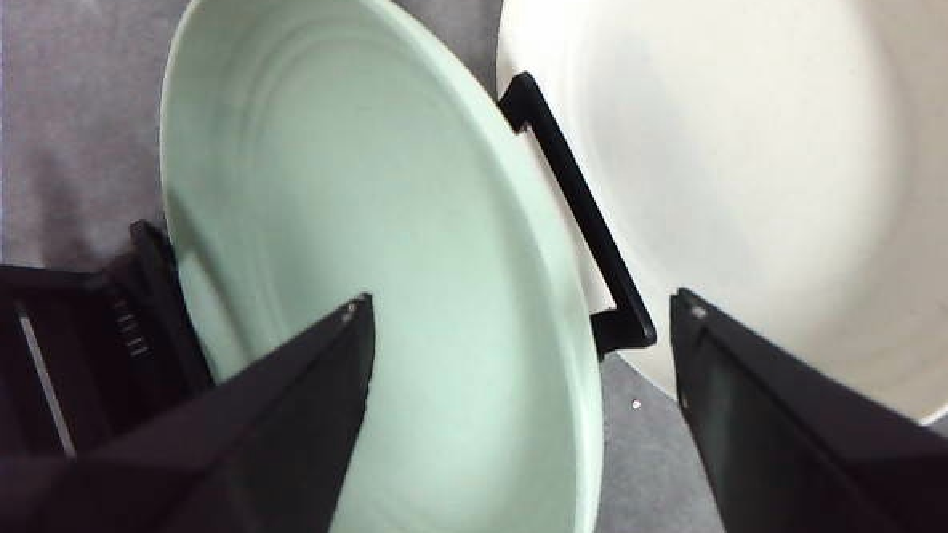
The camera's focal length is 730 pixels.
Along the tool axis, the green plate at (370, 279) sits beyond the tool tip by 85 mm.
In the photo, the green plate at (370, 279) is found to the left of the gripper.
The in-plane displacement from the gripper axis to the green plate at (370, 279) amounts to 48 mm to the left and 40 mm down.
